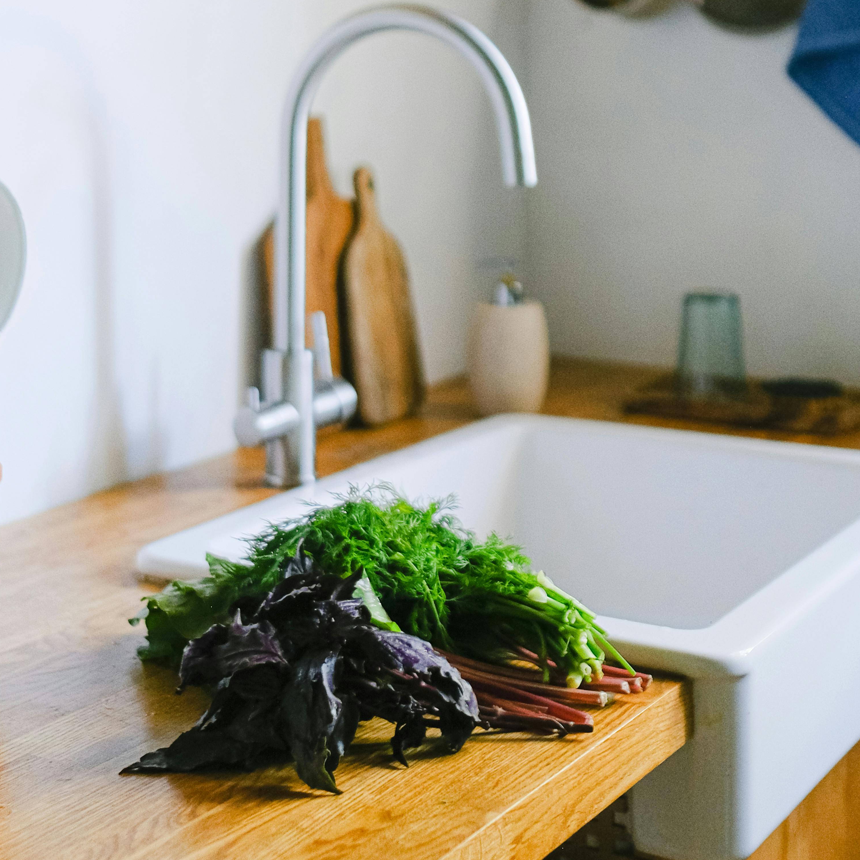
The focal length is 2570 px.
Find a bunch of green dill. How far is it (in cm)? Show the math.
Position in the image: (399, 585)
Edge pixels: (152, 596), (592, 617)
Span in pixels = sqrt((592 - 152)^2 + (617 - 596)^2) = 441 px
Real span ≈ 30.1 cm
Distance from the camera = focal length * real span / span in pixels = 2570 * 30.1 / 441 = 175.4 cm
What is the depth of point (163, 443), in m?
2.312
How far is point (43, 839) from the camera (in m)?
1.567
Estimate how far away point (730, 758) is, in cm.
177.2
